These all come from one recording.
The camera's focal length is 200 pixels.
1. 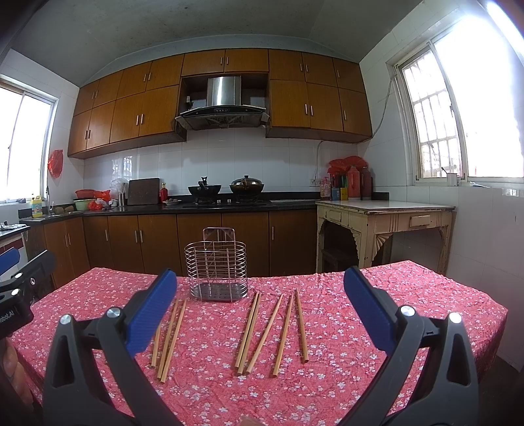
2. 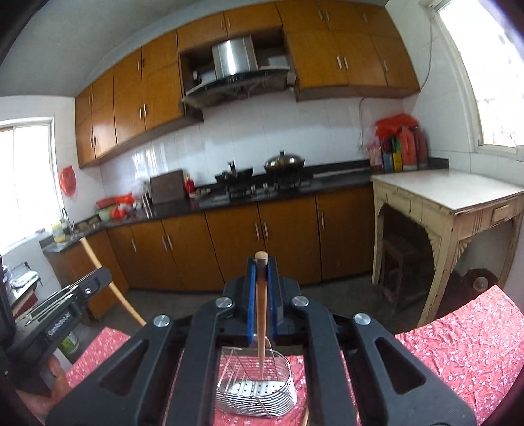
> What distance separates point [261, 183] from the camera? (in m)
1.44 metres
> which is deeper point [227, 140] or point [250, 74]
point [227, 140]
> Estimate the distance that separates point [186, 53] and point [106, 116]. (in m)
0.96 metres
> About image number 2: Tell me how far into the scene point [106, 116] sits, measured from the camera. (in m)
1.33 metres
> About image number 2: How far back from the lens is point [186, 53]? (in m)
1.17 metres
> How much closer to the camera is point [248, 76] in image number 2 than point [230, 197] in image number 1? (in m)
0.79 metres
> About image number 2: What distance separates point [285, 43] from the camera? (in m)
1.15 metres
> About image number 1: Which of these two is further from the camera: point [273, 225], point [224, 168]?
point [224, 168]
